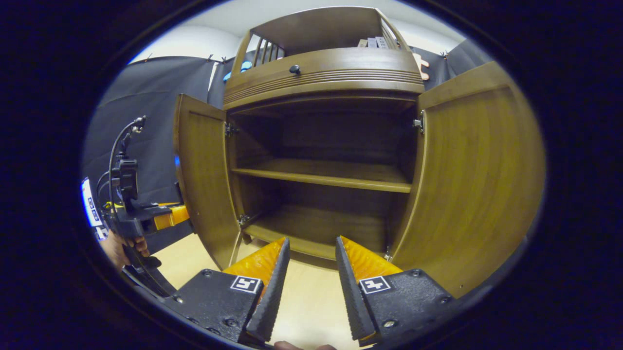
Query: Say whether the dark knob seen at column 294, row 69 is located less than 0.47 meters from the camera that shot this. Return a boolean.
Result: True
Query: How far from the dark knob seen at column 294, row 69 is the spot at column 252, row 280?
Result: 399 millimeters
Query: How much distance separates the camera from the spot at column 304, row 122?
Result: 575 millimeters
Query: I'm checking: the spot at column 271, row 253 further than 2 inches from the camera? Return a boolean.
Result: True
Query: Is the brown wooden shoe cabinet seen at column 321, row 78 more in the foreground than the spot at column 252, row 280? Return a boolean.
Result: False
